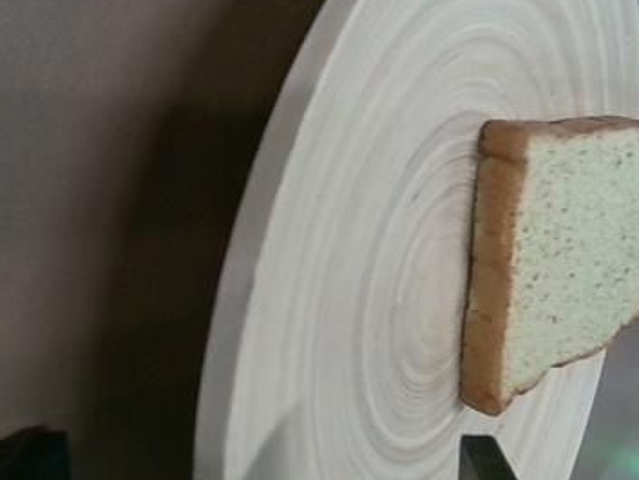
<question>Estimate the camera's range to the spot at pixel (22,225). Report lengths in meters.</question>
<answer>0.132 m or so.</answer>
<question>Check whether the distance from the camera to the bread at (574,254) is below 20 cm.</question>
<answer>No.</answer>
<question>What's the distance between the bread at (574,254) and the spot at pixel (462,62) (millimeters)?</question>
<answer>It comes to 111 mm.</answer>
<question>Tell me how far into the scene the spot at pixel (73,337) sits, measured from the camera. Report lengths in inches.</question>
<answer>I'd estimate 5.8 in.</answer>
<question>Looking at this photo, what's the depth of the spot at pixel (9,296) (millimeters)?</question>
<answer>That's 133 mm.</answer>
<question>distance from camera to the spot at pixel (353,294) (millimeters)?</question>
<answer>Maybe 208 mm.</answer>
